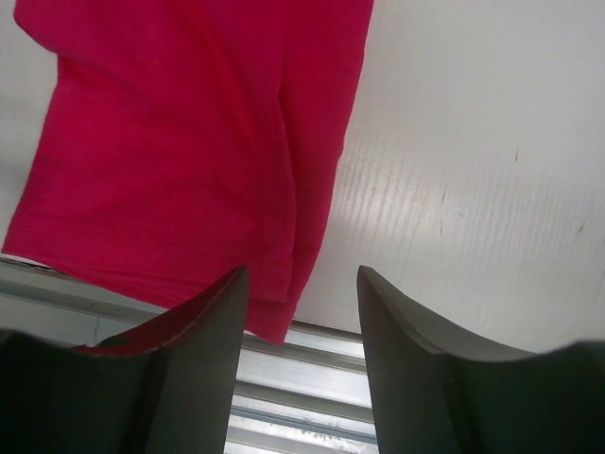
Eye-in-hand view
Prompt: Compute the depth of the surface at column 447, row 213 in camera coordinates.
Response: Roughly 22 centimetres.

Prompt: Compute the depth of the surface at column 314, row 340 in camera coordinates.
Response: Roughly 23 centimetres.

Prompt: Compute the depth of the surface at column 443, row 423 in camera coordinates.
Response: Roughly 6 centimetres.

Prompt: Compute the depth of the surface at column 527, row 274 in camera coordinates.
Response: Roughly 22 centimetres.

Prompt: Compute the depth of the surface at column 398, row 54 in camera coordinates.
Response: Roughly 21 centimetres.

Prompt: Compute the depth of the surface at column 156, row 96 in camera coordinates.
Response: Roughly 21 centimetres.

